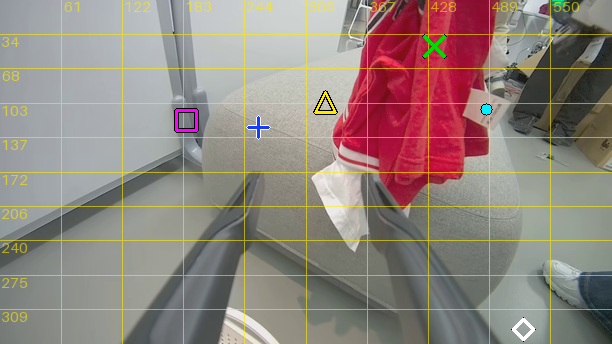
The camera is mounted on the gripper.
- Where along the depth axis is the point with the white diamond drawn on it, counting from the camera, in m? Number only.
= 0.499
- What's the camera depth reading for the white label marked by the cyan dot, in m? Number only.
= 0.205
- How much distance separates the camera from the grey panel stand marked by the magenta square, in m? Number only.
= 0.708
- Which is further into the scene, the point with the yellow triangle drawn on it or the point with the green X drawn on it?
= point with the yellow triangle drawn on it
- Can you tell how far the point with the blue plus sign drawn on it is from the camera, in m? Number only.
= 0.422
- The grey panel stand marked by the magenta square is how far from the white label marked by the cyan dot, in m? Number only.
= 0.721
